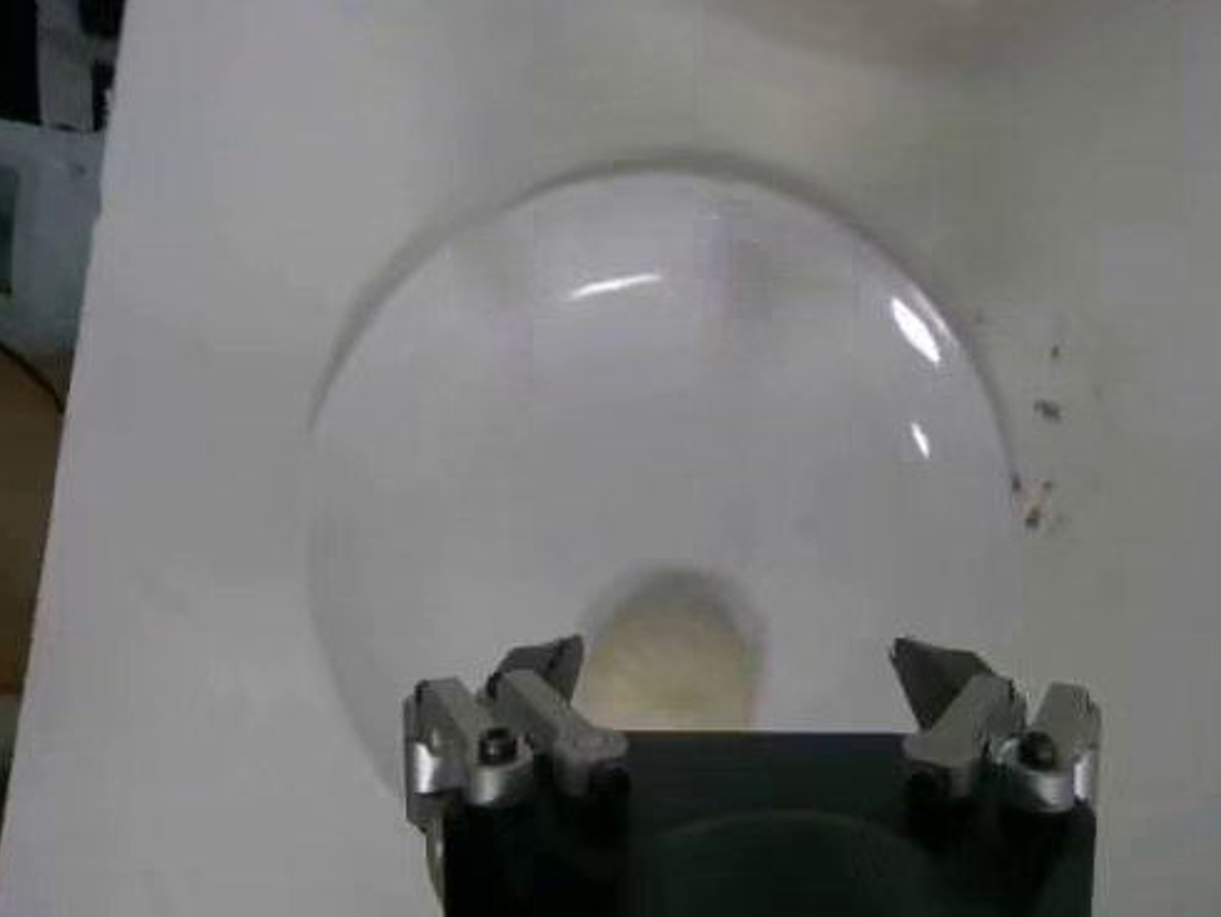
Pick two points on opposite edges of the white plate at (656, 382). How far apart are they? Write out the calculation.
True size ~ 30.3 cm
Edge pixels: (317, 488), (997, 432)
Apparent size = sqrt((997 - 317)**2 + (488 - 432)**2) = 682 px
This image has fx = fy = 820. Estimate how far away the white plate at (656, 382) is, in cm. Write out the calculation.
Distance = focal length * true size / apparent size = 820 * 30.3 / 682 = 36.4 cm
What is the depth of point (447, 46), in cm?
36.6
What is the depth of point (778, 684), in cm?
39.1
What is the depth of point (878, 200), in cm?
40.1
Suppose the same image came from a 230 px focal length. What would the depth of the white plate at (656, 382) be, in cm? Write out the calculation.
Distance = focal length * true size / apparent size = 230 * 30.3 / 682 = 10.2 cm
